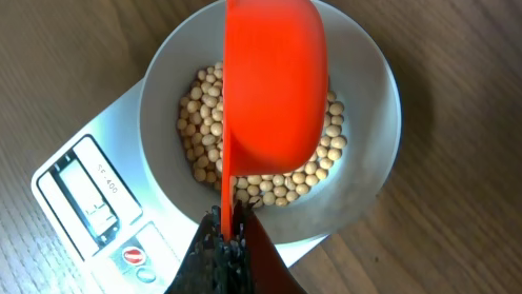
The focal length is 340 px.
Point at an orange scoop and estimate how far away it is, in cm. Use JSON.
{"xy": [276, 58], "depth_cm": 9.5}
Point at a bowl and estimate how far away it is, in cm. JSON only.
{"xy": [326, 209], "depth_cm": 16.5}
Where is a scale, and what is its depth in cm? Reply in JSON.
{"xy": [125, 232], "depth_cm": 22.1}
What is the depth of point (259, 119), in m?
0.095
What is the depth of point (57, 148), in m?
0.257
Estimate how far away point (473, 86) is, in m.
0.227
